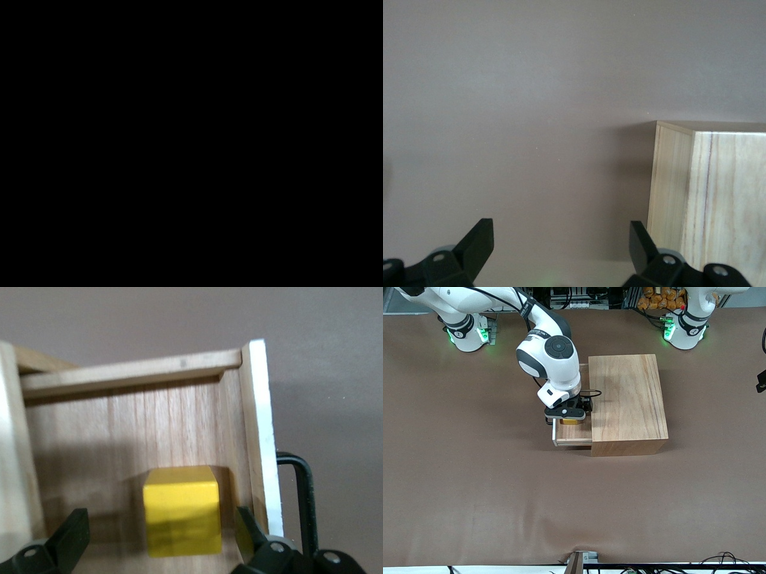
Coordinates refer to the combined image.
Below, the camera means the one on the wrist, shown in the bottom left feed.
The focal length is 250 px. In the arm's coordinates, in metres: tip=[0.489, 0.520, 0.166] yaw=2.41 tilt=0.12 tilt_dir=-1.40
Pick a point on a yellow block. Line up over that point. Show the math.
Yellow block: pixel (182, 518)
Going straight down, the gripper lands at: (162, 511)
Offset right in the picture ≈ 0.014 m
Offset up in the picture ≈ -0.001 m
Picture right, in the arm's axes = (cos(yaw), sin(yaw)) = (cos(2.41), sin(2.41)) = (-0.744, 0.668)
Picture up, in the arm's axes = (-sin(yaw), cos(yaw)) = (-0.668, -0.744)
Move = offset right · picture right + offset up · picture up = 0.014 · (-0.744, 0.668) + (-0.001) · (-0.668, -0.744) = (-0.010, 0.010) m
Goal = tip + move = (0.489, 0.520) + (-0.010, 0.010) = (0.479, 0.530) m
Length of the move = √((-0.010)² + 0.010²) = 0.014 m
Lined up before the move (within 0.02 m)? 0.014 < 0.02, so yes
